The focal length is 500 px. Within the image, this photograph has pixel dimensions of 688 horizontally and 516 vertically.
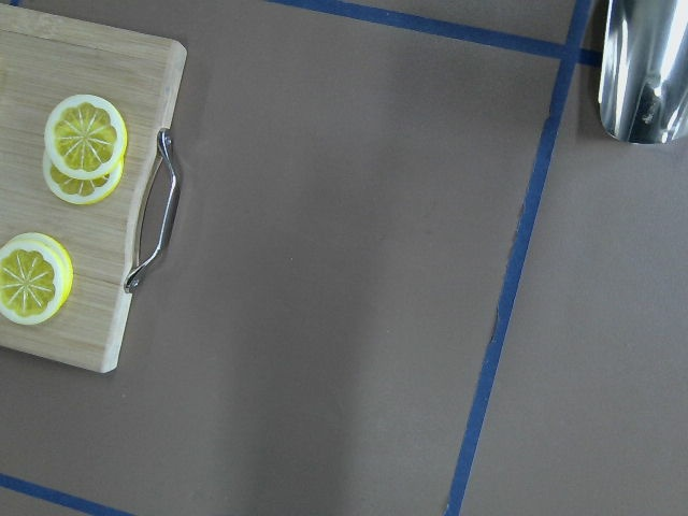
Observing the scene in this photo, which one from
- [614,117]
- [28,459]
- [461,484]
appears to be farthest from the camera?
[28,459]

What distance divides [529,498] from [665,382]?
121mm

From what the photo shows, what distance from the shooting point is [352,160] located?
1.147 ft

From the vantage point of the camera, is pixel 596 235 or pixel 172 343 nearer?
pixel 596 235

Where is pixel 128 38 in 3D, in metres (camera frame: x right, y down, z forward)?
(-0.152, -0.153, 0.348)

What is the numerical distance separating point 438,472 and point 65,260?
0.301 metres

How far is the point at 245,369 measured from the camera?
36.0 cm

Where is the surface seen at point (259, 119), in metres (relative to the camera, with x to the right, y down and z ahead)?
(-0.061, -0.098, 0.355)

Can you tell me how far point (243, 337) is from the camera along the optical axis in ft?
1.179

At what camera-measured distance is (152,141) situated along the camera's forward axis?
1.142ft

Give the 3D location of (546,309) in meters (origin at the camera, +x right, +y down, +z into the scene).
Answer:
(0.137, 0.036, 0.339)

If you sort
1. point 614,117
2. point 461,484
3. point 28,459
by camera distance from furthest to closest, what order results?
point 28,459 → point 461,484 → point 614,117

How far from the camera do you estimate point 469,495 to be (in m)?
0.346

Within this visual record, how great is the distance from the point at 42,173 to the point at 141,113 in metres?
0.084

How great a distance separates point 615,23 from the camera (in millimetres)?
318

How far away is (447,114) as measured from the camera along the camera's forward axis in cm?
34.3

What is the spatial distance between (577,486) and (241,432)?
237 millimetres

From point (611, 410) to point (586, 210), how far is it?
0.137 m

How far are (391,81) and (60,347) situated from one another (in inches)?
11.88

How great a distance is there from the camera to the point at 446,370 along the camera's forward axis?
1.136ft

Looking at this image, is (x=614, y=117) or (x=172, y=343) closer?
(x=614, y=117)

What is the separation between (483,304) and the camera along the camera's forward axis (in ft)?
1.126

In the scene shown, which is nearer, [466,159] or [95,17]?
[466,159]
